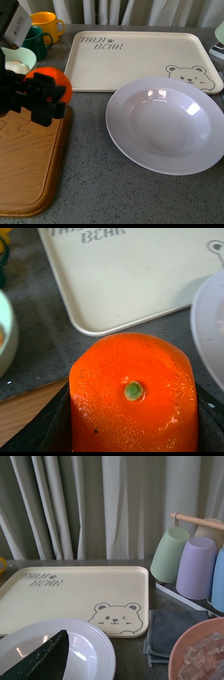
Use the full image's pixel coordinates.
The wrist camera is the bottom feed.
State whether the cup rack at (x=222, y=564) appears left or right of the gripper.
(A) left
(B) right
B
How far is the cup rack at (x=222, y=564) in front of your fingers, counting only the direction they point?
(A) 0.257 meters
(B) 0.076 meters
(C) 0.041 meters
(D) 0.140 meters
A
